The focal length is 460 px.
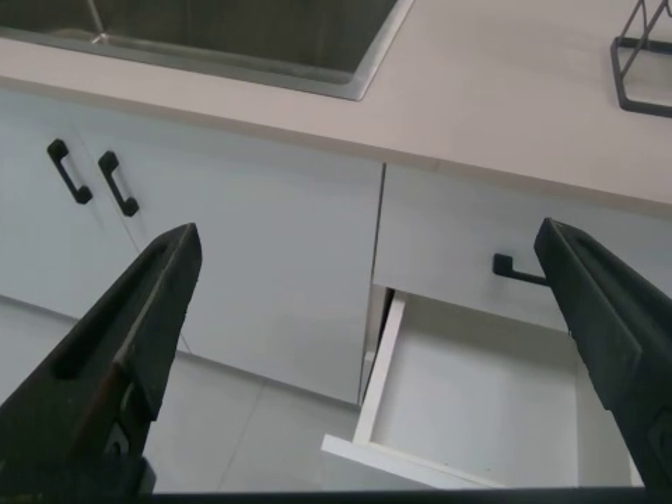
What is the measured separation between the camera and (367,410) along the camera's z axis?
0.563 m

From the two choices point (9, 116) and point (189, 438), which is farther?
point (189, 438)

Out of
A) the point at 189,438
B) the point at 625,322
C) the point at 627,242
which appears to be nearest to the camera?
the point at 625,322

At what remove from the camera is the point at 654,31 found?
623mm

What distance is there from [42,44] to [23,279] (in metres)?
0.591

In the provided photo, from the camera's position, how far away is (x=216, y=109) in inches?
16.91

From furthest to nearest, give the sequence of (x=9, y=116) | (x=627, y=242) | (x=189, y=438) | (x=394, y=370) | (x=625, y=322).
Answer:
(x=189, y=438) → (x=394, y=370) → (x=9, y=116) → (x=627, y=242) → (x=625, y=322)

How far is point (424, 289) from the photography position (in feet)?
1.869

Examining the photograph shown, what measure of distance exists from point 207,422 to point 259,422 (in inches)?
4.23

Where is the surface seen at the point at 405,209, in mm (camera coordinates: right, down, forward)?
(70, -44, 474)

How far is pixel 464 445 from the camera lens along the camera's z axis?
2.146ft

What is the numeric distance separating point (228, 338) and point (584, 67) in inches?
26.86

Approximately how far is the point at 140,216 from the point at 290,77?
306 mm

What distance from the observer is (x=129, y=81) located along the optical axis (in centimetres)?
45.8

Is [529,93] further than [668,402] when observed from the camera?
Yes

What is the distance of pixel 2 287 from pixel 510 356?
3.447ft

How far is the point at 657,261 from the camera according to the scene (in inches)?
16.74

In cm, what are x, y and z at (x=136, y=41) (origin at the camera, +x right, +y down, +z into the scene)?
(-38.2, -40.2, 87.7)

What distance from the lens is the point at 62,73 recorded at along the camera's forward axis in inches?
18.48

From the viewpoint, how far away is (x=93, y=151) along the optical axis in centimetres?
55.4

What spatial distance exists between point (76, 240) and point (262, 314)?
0.321 m

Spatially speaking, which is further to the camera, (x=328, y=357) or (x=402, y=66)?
(x=328, y=357)

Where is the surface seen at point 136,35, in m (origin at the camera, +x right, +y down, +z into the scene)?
(-0.384, -0.415, 0.882)
